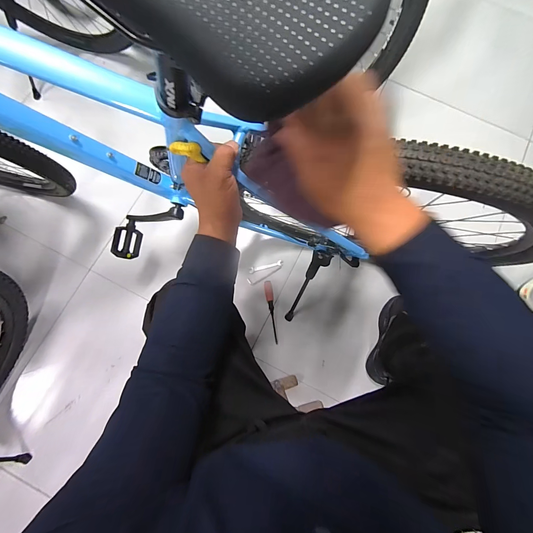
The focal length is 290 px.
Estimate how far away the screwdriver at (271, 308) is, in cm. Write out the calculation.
Edge pixels: (265, 281), (277, 344)
Physical size parallel to the image plane ≈ 21.2 cm
Size in the image = √((277 − 265)² + (344 − 281)²) = 64 px
Depth = focal length × physical size ÷ size in the image = 290 × 21.2 ÷ 64 = 96.1 cm
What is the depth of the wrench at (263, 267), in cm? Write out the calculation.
Edge pixels: (249, 271), (282, 262)
Physical size parallel to the image plane ≈ 12.0 cm
Size in the image = √((282 − 249)² + (271 − 262)²) = 34 px
Depth = focal length × physical size ÷ size in the image = 290 × 12.0 ÷ 34 = 102.4 cm
